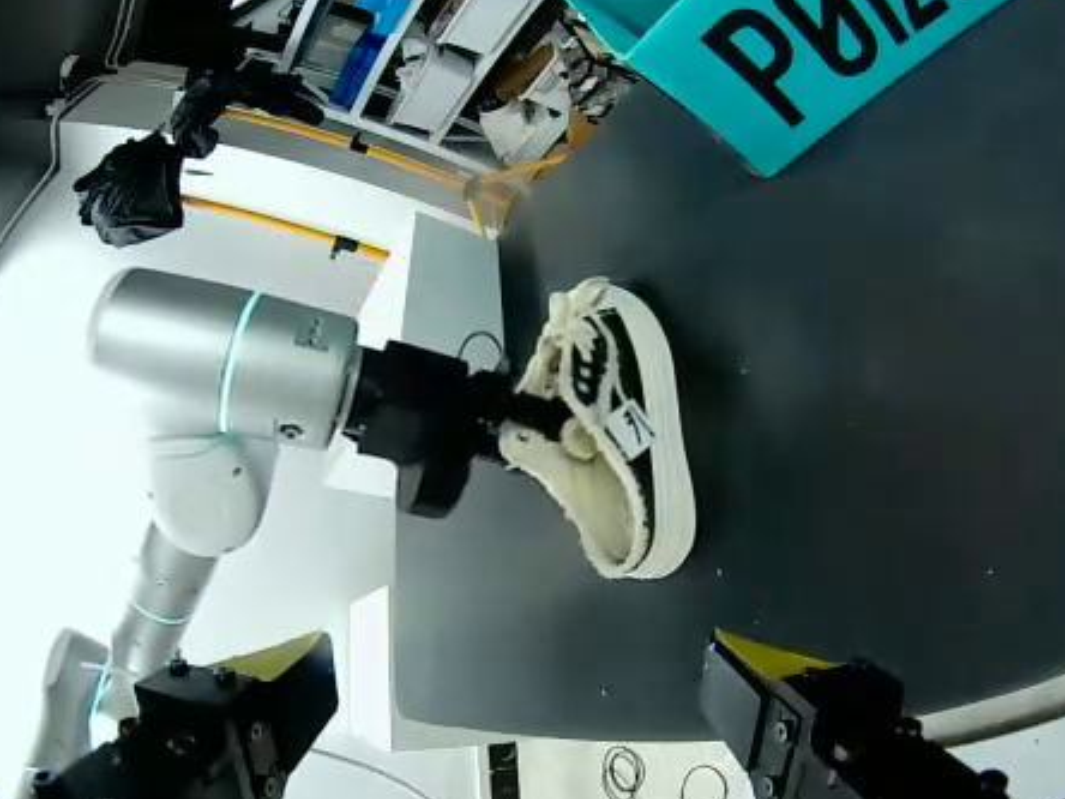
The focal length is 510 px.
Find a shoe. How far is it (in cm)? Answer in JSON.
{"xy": [620, 471], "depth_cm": 32.1}
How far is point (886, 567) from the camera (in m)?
0.214
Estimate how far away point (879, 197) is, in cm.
23.3
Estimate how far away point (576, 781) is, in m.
1.385
